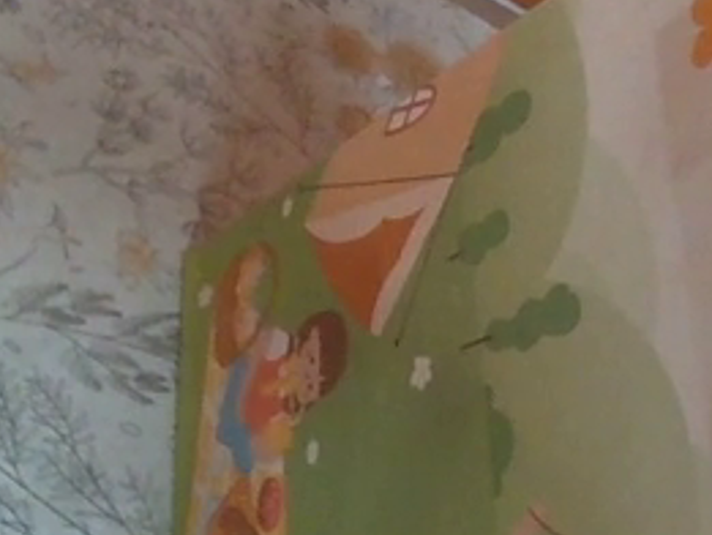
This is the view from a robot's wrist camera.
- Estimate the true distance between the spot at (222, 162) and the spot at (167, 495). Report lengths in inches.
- About 5.3 inches apart.
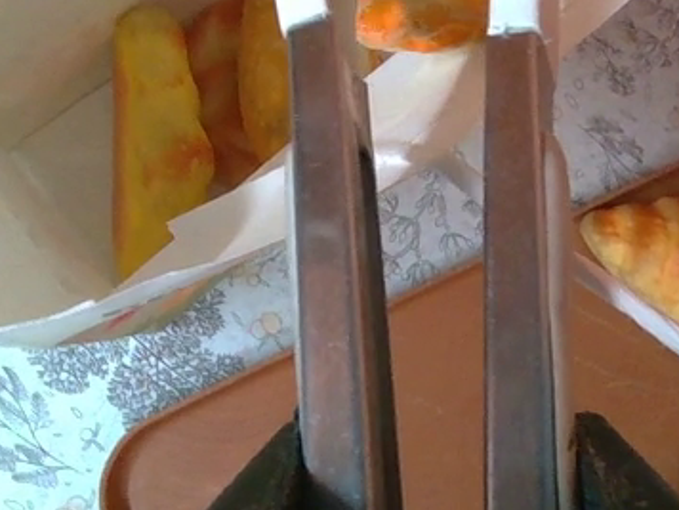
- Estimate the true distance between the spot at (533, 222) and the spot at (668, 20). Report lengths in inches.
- About 15.2 inches apart.
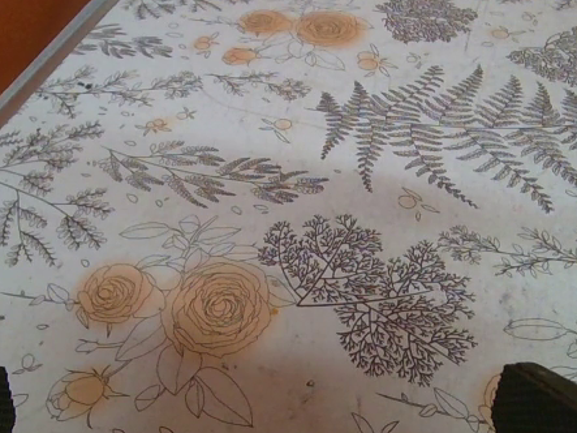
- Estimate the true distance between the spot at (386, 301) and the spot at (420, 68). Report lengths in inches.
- About 5.8 inches apart.
